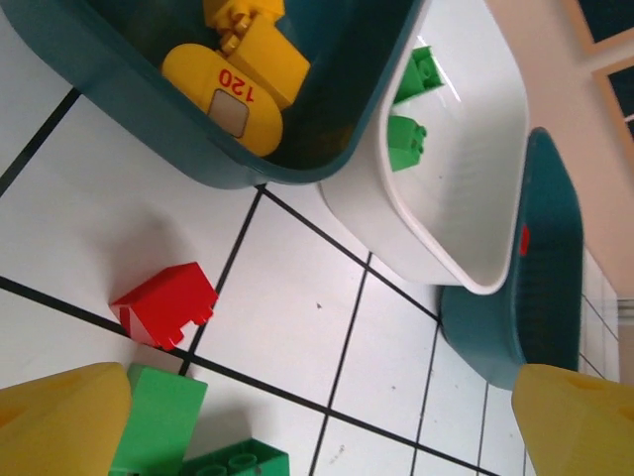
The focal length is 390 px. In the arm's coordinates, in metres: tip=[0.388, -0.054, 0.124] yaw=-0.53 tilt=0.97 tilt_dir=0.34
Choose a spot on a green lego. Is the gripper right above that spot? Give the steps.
Green lego: at (165, 399)
Where the gripper would land: (145, 357)
Gap right in the image ~ 0.004 m
Gap up in the image ~ -0.015 m
Image right, in the arm's axes = (cos(yaw), sin(yaw)) = (cos(-0.53), sin(-0.53)) = (0.863, -0.506)
Image up, in the arm's axes = (-sin(yaw), cos(yaw)) = (0.506, 0.863)
Move = gap right * image right + gap up * image up = 0.004 * (0.863, -0.506) + (-0.015) * (0.506, 0.863) = (-0.004, -0.015) m
Goal = tip + move = (0.388, -0.054) + (-0.004, -0.015) = (0.384, -0.069) m
Length of the move = sqrt((-0.004)**2 + (-0.015)**2) = 0.016 m
Lined up (within 0.02 m)? 0.016 < 0.02, so yes
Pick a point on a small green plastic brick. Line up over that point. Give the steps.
Small green plastic brick: at (248, 458)
Where the gripper would land: (145, 357)
Gap right in the image ~ 0.045 m
Gap up in the image ~ -0.045 m
Image right, in the arm's axes = (cos(yaw), sin(yaw)) = (cos(-0.53), sin(-0.53)) = (0.863, -0.506)
Image up, in the arm's axes = (-sin(yaw), cos(yaw)) = (0.506, 0.863)
Move = gap right * image right + gap up * image up = 0.045 * (0.863, -0.506) + (-0.045) * (0.506, 0.863) = (0.016, -0.062) m
Goal = tip + move = (0.388, -0.054) + (0.016, -0.062) = (0.404, -0.116) m
Length of the move = sqrt(0.016**2 + (-0.062)**2) = 0.064 m
Lined up to begin with (within 0.02 m)? 0.064 >= 0.02, so no
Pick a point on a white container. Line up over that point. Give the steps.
White container: at (437, 218)
Where the gripper would land: (145, 357)
Gap right in the image ~ 0.240 m
Gap up in the image ~ 0.111 m
Image right, in the arm's axes = (cos(yaw), sin(yaw)) = (cos(-0.53), sin(-0.53)) = (0.863, -0.506)
Image up, in the arm's axes = (-sin(yaw), cos(yaw)) = (0.506, 0.863)
Move = gap right * image right + gap up * image up = 0.240 * (0.863, -0.506) + 0.111 * (0.506, 0.863) = (0.263, -0.026) m
Goal = tip + move = (0.388, -0.054) + (0.263, -0.026) = (0.651, -0.080) m
Length of the move = sqrt(0.263**2 + (-0.026)**2) = 0.264 m
Lined up to begin with (within 0.02 m)? 0.264 >= 0.02, so no
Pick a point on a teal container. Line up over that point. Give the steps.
Teal container: at (507, 329)
Where the gripper would land: (145, 357)
Gap right in the image ~ 0.224 m
Gap up in the image ~ 0.014 m
Image right, in the arm's axes = (cos(yaw), sin(yaw)) = (cos(-0.53), sin(-0.53)) = (0.863, -0.506)
Image up, in the arm's axes = (-sin(yaw), cos(yaw)) = (0.506, 0.863)
Move = gap right * image right + gap up * image up = 0.224 * (0.863, -0.506) + 0.014 * (0.506, 0.863) = (0.200, -0.101) m
Goal = tip + move = (0.388, -0.054) + (0.200, -0.101) = (0.588, -0.155) m
Length of the move = sqrt(0.200**2 + (-0.101)**2) = 0.224 m
Lined up to begin with (within 0.02 m)? 0.224 >= 0.02, so no
